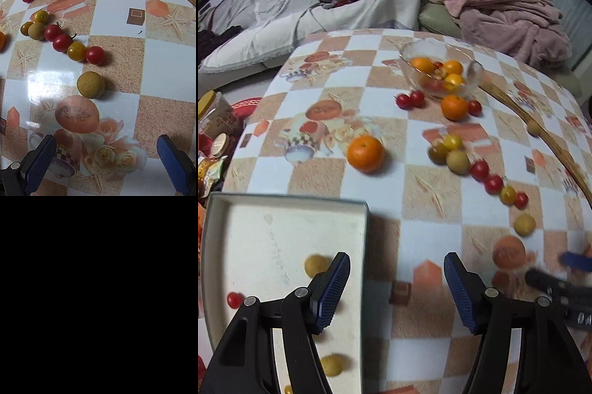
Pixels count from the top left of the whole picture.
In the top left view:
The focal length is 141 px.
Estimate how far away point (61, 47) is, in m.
0.146
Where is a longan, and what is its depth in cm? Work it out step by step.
Location: (90, 84)
Endpoints: (76, 83), (105, 86)
Apparent span = √((105 − 76)² + (86 − 83)²) = 29 px
Physical span ≈ 2.8 cm
Distance from the camera = focal length × physical span / apparent span = 141 × 2.8 / 29 = 13.6 cm
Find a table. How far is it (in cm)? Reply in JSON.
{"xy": [166, 79], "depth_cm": 13.7}
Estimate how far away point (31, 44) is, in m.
0.174
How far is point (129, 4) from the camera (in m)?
0.149
